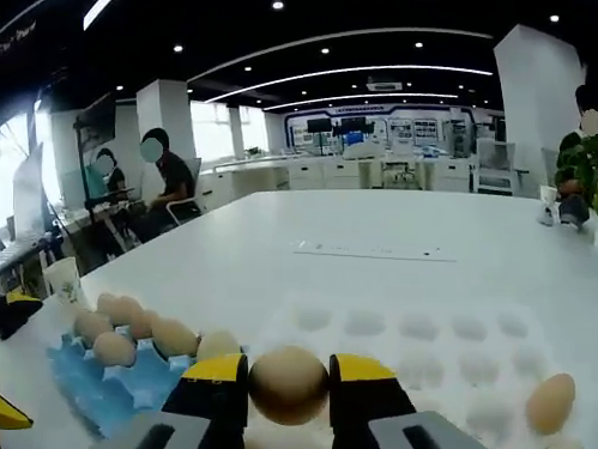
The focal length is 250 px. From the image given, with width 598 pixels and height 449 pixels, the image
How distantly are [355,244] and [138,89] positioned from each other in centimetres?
493.6

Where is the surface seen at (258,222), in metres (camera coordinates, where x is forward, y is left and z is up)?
(0.673, 0.109, 0.007)

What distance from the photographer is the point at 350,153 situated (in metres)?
2.686

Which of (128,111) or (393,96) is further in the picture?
(393,96)

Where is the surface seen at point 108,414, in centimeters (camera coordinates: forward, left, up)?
(11.3, 15.1, -15.0)

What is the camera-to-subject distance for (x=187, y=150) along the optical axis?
4.158m

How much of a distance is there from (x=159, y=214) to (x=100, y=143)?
30.48 inches

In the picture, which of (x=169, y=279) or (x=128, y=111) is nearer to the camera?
(x=169, y=279)

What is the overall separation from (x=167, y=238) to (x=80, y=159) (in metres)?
1.318

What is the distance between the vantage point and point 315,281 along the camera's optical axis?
356 millimetres

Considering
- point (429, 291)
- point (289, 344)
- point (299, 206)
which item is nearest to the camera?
point (289, 344)

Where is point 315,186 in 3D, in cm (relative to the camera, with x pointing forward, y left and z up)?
(271.3, -18.2, 41.5)

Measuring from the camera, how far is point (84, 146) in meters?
1.222

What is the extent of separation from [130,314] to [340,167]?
2.520 meters

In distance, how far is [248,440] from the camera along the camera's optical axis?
0.109 meters

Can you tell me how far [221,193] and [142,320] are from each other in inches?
123.36

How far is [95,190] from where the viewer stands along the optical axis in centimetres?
125.5

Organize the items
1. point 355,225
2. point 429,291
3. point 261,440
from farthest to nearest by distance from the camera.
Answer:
point 355,225 > point 429,291 > point 261,440

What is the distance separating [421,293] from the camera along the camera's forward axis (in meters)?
0.293

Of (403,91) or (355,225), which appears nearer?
(355,225)

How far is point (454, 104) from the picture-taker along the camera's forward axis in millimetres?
5194

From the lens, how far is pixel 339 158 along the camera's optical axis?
2614mm

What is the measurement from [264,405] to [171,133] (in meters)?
4.565
